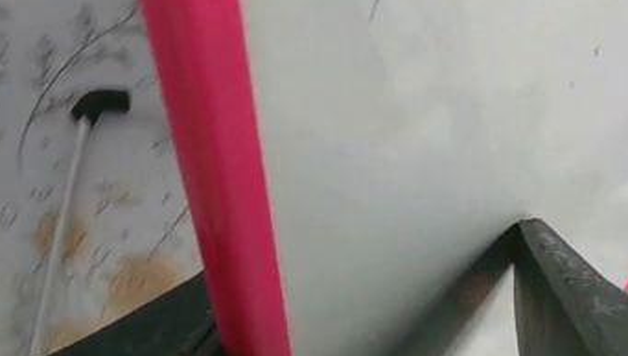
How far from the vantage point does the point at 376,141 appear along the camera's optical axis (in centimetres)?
9.0

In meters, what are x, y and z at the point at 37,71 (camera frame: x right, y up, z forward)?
(-0.114, 0.045, 0.347)

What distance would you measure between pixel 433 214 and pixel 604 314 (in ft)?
0.091

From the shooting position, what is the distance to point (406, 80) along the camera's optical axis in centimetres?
9.0

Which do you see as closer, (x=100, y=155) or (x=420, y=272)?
(x=420, y=272)

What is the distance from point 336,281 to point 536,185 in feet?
0.198

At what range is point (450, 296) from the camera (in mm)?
129

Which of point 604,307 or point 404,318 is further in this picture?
point 404,318

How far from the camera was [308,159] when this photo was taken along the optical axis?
0.265 ft

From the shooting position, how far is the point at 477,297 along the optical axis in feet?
0.460

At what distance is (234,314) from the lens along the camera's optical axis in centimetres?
8.5

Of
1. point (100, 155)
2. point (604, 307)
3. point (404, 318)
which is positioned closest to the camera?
point (604, 307)

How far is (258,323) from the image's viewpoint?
0.087 meters

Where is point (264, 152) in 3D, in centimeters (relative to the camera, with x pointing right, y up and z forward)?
(-0.4, 0.2, 7.4)

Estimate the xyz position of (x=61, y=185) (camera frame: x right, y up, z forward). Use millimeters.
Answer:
(-99, -2, 332)

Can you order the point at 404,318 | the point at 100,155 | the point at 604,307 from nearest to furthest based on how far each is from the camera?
the point at 604,307 < the point at 404,318 < the point at 100,155

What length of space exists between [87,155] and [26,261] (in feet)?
0.167

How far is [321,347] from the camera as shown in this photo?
0.100 meters

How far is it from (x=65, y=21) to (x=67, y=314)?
13.0 centimetres

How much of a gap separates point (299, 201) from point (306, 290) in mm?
14

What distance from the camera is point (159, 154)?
1.175ft
